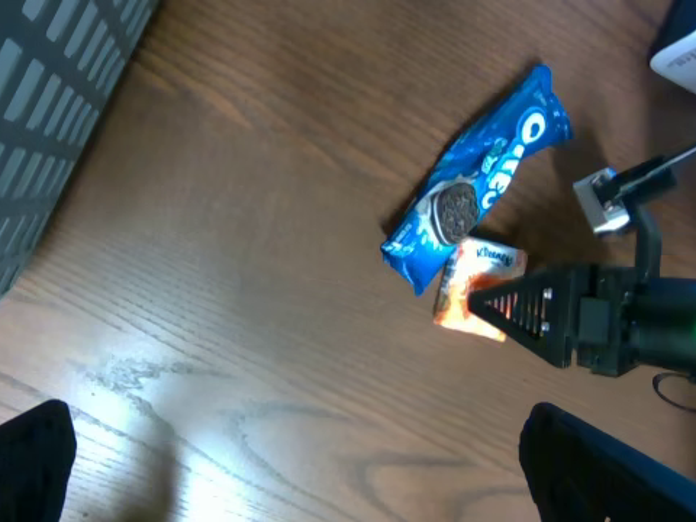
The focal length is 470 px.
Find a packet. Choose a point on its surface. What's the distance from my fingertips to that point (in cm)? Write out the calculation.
Where the fingertips would meet: pixel (289, 428), depth ≈ 9.5 cm
Packet: pixel (525, 128), depth ≈ 33.7 cm
Ahead = object depth − fingertip depth = 33.7 − 9.5 = 24.2 cm
Right of the fingertips ≈ 16.8 cm
Down from the fingertips ≈ -13.0 cm
Straight-line distance = √(ahead² + right² + down²) = √(24.2² + 16.8² + (-13.0)²) = 32.2 cm
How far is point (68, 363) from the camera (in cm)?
35.7
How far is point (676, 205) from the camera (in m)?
0.405
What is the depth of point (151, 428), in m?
0.369
